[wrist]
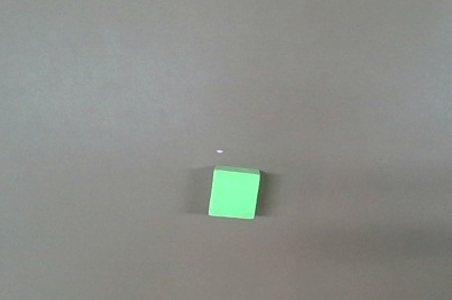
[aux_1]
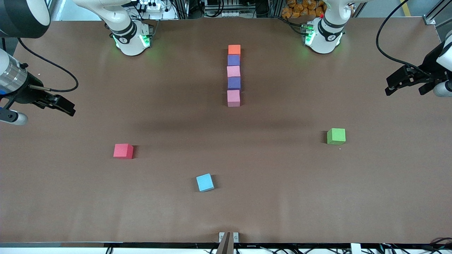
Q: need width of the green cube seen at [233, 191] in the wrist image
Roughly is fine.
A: About 0.06 meters.
